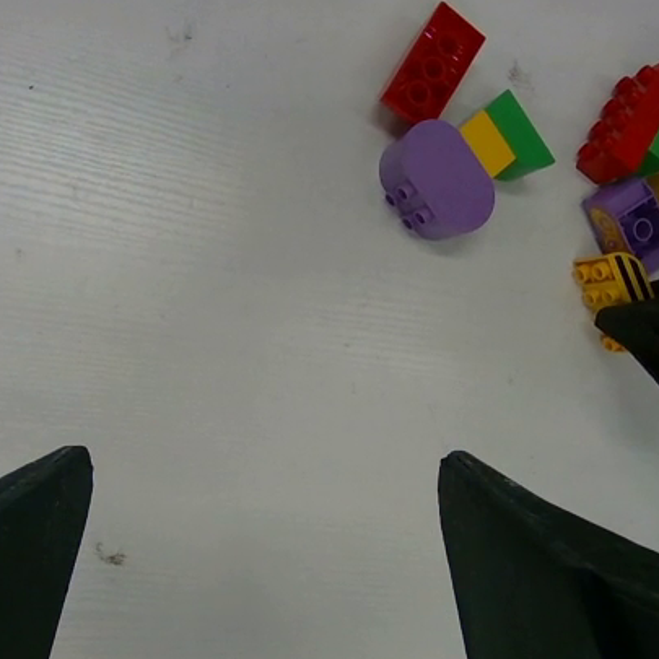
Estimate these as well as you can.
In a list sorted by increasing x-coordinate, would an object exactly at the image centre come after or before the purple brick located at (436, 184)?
Before
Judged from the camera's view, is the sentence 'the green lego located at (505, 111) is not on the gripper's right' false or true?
False
